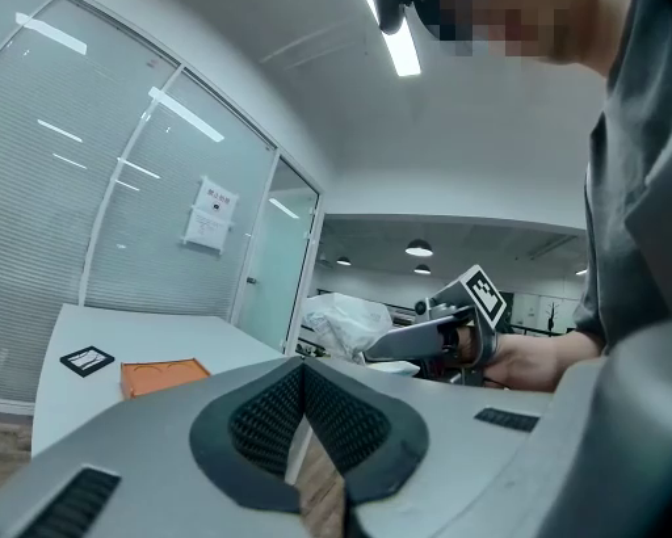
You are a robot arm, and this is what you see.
[request] If I'm looking through this camera, how far away is the spot at pixel column 143, row 160? Tell me briefly.
[reply] It's 0.720 m away.
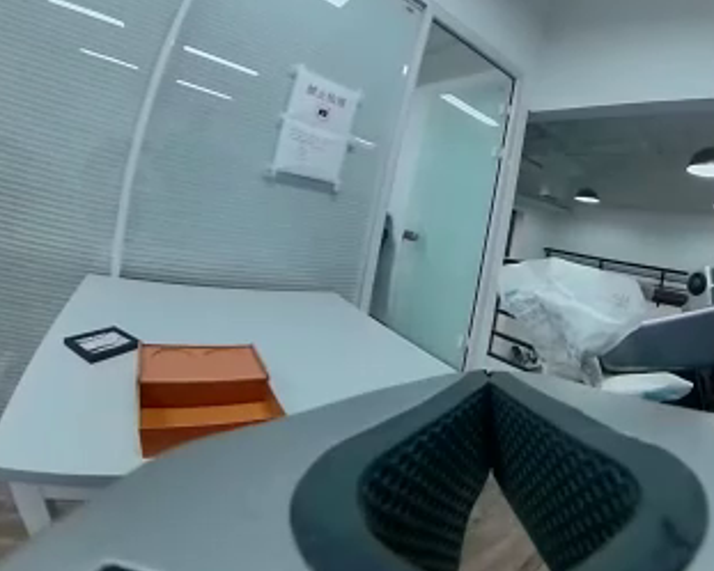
[request] If I'm looking through this camera, how far away is the spot at pixel column 577, row 182? Tell me briefly.
[reply] It's 4.757 m away.
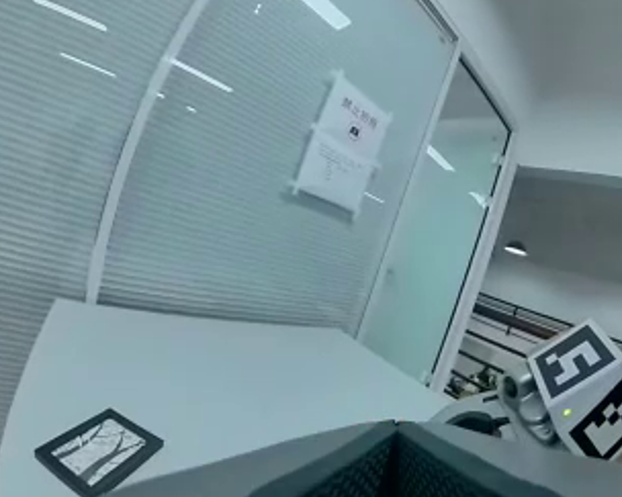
[request] If I'm looking through this camera, how far away is the spot at pixel column 483, row 230? Tell me briefly.
[reply] It's 1.955 m away.
